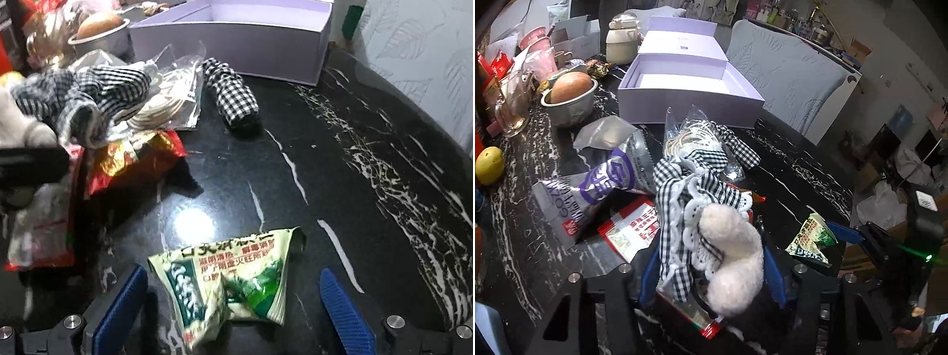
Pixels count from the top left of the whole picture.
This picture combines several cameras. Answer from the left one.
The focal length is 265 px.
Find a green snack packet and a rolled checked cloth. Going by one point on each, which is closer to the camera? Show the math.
Green snack packet: at (227, 288), depth ~ 10.7 cm
Rolled checked cloth: at (233, 98), depth ~ 18.8 cm
Comparison: 10.7 < 18.8
Closer: green snack packet
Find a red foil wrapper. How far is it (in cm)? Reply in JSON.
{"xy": [137, 158], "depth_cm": 14.3}
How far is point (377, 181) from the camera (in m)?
0.158
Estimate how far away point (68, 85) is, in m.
0.124
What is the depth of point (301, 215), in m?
0.145
